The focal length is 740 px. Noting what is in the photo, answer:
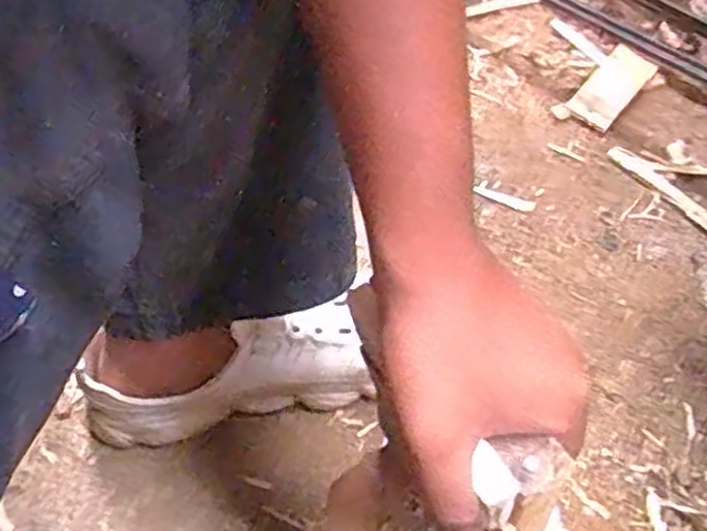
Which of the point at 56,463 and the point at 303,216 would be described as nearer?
the point at 303,216

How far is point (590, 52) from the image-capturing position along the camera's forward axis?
2.789 ft

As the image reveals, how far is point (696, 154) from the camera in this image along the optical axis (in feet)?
2.456

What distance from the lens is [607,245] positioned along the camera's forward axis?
68.8cm

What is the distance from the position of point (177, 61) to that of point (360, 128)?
95mm

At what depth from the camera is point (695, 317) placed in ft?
2.051

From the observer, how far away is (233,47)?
0.314m

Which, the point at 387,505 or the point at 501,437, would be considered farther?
the point at 387,505

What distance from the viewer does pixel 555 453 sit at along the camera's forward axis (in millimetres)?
301

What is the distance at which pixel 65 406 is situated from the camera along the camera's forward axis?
2.069ft

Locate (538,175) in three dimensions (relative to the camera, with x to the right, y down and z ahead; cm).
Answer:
(18.7, -9.1, 74.3)

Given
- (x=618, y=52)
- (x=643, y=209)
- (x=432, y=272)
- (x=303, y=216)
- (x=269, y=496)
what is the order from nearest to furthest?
1. (x=432, y=272)
2. (x=303, y=216)
3. (x=269, y=496)
4. (x=643, y=209)
5. (x=618, y=52)

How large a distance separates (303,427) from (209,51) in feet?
1.183

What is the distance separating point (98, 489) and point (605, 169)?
0.554 meters

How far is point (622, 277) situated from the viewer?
2.178 feet

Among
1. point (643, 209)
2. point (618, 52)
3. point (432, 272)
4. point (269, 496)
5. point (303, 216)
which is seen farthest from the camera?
point (618, 52)

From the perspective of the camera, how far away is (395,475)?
462 mm

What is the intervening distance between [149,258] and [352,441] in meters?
0.239

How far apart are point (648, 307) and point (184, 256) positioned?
40.9 cm

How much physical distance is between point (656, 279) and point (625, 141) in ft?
0.599

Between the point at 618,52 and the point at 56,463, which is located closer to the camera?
the point at 56,463

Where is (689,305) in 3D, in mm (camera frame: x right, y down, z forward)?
(292, 34, 633)

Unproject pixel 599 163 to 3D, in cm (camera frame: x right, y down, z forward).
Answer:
(25.2, -10.4, 75.1)
